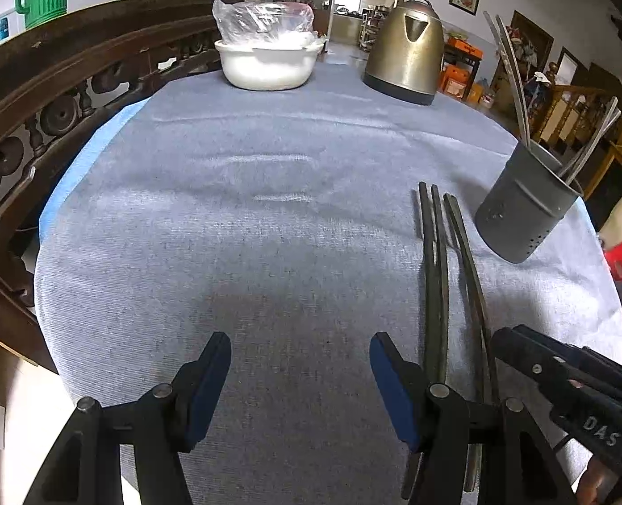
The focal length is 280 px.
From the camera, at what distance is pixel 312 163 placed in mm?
259

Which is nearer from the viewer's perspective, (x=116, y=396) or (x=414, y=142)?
(x=116, y=396)

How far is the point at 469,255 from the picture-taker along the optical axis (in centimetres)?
20.1

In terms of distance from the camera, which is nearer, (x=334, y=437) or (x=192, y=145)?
(x=334, y=437)

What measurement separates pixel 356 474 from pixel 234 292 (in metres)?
0.128

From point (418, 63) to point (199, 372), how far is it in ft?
1.838

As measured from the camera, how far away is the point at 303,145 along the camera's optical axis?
0.919ft

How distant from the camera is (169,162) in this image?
9.35 inches

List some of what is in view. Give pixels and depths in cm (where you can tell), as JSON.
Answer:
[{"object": "brass kettle", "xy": [406, 50], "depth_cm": 38.2}, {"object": "plastic bag", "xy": [263, 23]}, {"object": "blue-grey tablecloth", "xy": [253, 237], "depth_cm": 19.1}]

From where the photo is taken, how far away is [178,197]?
20.6 centimetres

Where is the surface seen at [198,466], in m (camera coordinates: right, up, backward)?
(-0.055, -0.107, -0.098)

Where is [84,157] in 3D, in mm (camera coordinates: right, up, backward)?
(-275, 123, -235)

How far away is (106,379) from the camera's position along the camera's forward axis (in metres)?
0.114

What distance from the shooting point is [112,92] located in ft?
1.003

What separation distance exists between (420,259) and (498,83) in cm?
525.7

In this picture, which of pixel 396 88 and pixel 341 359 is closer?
pixel 341 359

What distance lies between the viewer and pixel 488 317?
175 mm

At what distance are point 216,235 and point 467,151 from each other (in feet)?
1.250
